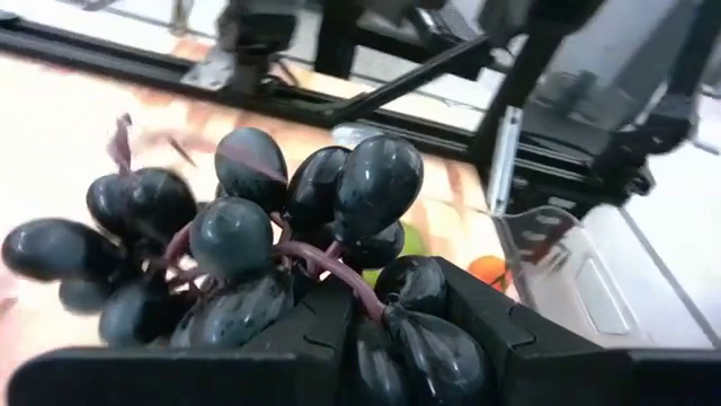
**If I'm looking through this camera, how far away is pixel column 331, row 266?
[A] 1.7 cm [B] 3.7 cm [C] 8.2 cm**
[C]

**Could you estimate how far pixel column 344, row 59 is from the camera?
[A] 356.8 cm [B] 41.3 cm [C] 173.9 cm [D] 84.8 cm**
[D]

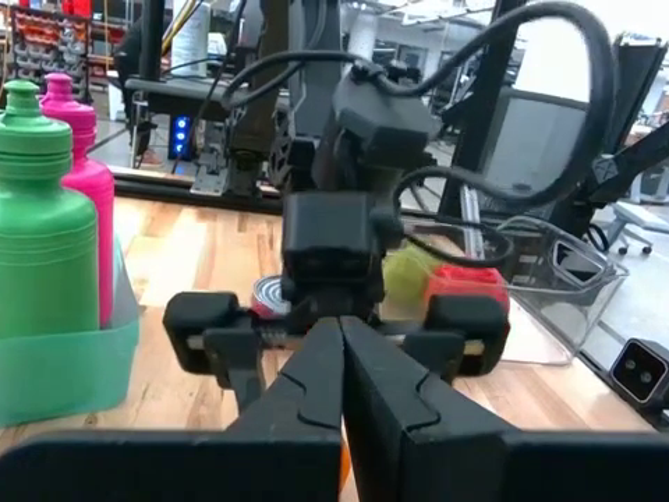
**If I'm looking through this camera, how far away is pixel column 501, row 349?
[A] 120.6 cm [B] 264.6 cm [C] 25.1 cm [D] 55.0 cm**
[C]

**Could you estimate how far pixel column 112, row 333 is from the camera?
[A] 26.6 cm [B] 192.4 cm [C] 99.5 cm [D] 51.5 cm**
[A]

